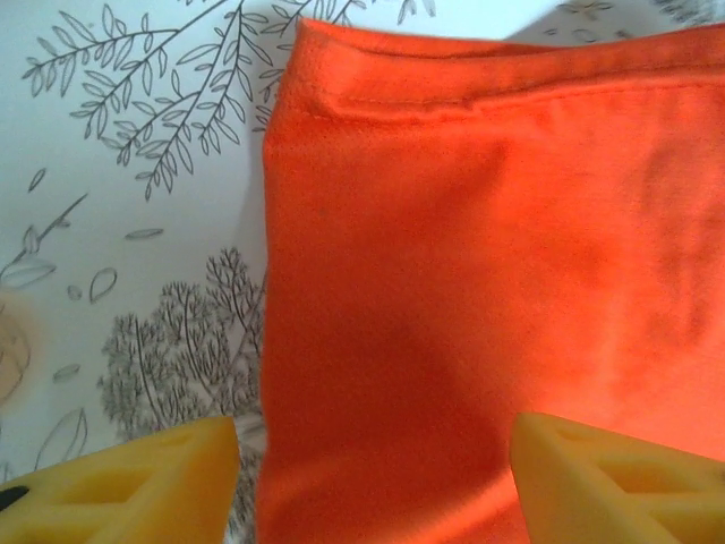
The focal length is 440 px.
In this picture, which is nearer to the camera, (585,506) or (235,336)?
(585,506)

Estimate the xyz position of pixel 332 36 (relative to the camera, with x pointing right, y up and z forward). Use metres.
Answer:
(-0.008, 0.057, 0.106)

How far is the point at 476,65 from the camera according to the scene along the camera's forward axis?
0.364 ft

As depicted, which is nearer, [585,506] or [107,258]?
[585,506]

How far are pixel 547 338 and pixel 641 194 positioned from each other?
4.8 centimetres

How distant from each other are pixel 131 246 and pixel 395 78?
76mm

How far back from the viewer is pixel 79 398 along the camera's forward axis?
10.3 cm

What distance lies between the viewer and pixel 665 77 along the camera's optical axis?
4.56 inches

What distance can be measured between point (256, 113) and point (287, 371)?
0.06 m

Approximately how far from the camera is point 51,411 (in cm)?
10.3

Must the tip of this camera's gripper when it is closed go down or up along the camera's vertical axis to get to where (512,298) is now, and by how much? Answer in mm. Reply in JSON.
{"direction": "up", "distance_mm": 28}

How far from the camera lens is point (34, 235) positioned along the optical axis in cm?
10.1

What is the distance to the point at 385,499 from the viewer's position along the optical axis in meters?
0.11

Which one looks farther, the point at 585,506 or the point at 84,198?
the point at 84,198

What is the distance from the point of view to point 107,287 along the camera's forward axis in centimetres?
10.4

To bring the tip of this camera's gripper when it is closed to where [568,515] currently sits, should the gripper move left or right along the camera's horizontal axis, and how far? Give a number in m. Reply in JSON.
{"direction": "right", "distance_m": 0.030}

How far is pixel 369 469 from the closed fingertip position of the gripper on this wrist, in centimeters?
2.2

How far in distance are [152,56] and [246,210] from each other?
0.04 metres

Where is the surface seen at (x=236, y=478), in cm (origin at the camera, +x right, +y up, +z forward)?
(-2.8, -4.4, 9.3)

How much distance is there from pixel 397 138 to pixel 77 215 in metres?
0.08

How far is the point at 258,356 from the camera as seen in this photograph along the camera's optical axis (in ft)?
0.36

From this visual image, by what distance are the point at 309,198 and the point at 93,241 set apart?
0.05 meters

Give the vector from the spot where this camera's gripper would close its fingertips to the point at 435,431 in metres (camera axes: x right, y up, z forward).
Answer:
(0.016, -0.006, 0.018)

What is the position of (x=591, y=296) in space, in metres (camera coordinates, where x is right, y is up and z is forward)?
(0.060, -0.006, 0.116)

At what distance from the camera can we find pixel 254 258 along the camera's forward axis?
108 millimetres
